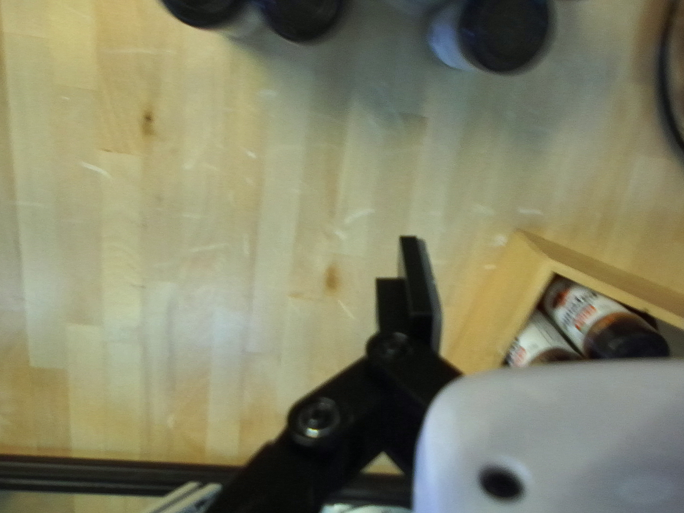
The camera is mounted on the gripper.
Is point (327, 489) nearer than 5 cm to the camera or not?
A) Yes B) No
B
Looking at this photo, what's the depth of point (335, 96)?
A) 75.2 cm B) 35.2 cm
B
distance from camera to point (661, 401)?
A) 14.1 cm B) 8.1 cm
B
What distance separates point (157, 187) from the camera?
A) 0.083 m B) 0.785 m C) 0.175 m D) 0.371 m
D
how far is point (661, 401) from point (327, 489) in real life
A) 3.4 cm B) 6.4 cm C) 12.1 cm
B
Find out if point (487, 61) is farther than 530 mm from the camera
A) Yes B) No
B
